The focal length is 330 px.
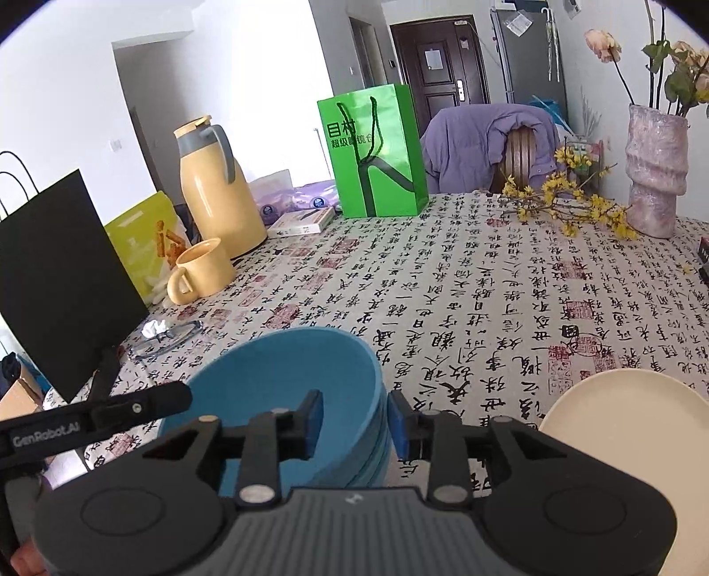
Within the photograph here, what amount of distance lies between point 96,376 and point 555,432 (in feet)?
2.052

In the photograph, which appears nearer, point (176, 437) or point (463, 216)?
point (176, 437)

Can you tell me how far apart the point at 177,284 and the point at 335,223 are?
1.147 ft

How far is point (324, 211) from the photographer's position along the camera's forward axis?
70.0 cm

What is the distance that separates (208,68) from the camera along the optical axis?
2.395 m

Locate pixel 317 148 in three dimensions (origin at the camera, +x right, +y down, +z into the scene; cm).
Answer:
(-35.4, -156.8, 271.4)

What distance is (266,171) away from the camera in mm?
3048

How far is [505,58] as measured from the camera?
1.938m

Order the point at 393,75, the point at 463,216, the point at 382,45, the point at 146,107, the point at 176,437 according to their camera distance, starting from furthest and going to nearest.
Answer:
the point at 393,75, the point at 382,45, the point at 146,107, the point at 463,216, the point at 176,437

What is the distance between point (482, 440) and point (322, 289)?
414 millimetres

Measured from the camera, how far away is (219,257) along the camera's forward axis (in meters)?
0.542

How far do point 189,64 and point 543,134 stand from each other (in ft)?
11.716

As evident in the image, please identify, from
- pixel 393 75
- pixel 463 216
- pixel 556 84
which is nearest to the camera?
pixel 463 216

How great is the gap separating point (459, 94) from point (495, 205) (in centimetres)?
434.0

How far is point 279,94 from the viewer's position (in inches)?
95.99

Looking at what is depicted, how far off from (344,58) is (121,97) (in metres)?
2.080

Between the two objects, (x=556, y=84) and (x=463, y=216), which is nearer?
(x=463, y=216)

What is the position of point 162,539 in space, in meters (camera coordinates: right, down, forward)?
(-0.032, 0.036, 0.038)

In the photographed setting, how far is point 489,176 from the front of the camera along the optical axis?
41.73 inches

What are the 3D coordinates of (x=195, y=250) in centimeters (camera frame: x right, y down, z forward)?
(-31.0, -13.5, 57.6)

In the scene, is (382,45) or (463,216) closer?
(463,216)

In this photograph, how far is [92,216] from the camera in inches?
16.49

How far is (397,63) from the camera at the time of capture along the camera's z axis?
3588mm
